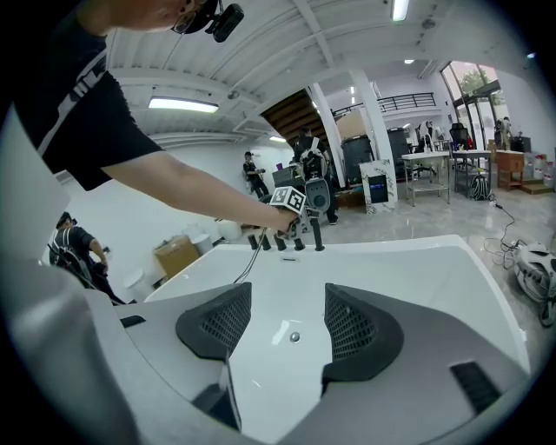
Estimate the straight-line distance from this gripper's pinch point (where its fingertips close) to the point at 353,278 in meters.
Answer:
0.39

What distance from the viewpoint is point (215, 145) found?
306.5 cm

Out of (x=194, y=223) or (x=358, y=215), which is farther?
(x=194, y=223)

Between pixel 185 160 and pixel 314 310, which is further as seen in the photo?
pixel 185 160

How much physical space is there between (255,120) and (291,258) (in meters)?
3.60

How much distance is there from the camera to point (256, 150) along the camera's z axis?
175.02 inches

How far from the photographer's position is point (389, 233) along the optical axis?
1.31 meters

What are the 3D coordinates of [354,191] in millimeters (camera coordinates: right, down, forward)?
(1340, -580, 2309)

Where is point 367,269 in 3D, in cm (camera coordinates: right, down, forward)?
(28.2, 16.4, 38.9)

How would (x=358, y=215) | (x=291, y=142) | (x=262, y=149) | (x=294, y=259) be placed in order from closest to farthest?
(x=294, y=259)
(x=358, y=215)
(x=291, y=142)
(x=262, y=149)

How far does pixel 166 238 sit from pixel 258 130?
12.209 ft

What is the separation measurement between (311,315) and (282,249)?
1.211 feet

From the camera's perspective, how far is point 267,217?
35.4 centimetres

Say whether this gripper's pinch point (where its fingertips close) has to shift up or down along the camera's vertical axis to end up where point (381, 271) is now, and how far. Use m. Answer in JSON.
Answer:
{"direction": "down", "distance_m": 0.109}

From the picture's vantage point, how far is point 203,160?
2.80 m

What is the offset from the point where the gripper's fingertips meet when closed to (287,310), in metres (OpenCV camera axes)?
(0.019, 0.227, 0.260)

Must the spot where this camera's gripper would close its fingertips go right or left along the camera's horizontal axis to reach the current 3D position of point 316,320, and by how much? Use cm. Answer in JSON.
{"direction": "right", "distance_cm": 9.8}

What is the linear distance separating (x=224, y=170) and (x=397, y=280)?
12.982 feet

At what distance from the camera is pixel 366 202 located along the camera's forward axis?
1.87 metres

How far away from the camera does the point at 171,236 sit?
83.39 inches

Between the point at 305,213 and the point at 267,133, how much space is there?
4567 millimetres

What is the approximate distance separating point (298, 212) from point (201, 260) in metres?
0.88

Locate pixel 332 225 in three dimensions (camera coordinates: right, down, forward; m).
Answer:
(0.771, 0.059, 2.025)

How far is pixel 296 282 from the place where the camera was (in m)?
0.47

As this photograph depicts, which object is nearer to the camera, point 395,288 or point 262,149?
point 395,288

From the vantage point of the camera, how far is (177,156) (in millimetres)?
2253

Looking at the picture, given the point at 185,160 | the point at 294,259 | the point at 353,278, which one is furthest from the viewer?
the point at 185,160
